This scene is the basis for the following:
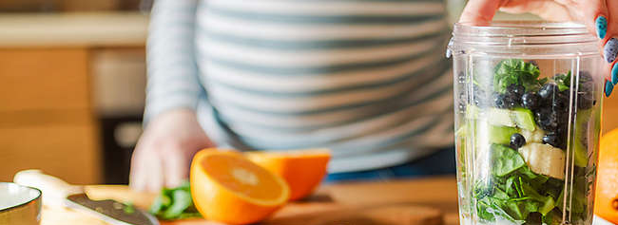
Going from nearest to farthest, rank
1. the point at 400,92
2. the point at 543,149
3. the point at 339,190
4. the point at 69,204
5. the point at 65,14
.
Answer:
the point at 543,149
the point at 69,204
the point at 339,190
the point at 400,92
the point at 65,14

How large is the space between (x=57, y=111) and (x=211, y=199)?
158 centimetres

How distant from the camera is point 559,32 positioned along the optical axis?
0.46 meters

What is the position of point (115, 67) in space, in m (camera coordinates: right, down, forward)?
(-0.54, -0.12, 2.10)

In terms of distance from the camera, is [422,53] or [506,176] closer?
[506,176]

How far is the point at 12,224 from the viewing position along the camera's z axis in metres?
0.52

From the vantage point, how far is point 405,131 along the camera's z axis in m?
1.09

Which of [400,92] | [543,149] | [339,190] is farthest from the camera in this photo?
[400,92]

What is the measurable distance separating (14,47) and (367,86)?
139cm

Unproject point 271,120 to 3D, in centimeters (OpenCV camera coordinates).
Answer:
(-6, 1, 109)

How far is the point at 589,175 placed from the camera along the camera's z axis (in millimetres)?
480

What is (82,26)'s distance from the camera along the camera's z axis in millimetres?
2163

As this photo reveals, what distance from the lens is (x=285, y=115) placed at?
3.54ft

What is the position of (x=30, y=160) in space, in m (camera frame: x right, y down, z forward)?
(-0.79, 0.14, 2.16)

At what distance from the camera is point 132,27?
214cm

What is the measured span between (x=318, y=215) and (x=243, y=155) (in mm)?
116

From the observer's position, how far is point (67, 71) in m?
2.10

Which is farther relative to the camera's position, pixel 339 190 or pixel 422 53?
pixel 422 53

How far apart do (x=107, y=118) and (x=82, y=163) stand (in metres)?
0.15

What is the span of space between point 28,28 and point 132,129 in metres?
0.40

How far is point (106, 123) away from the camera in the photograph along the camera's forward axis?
215cm

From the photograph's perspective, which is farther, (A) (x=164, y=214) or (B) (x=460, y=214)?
(A) (x=164, y=214)

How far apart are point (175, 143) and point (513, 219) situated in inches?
23.1
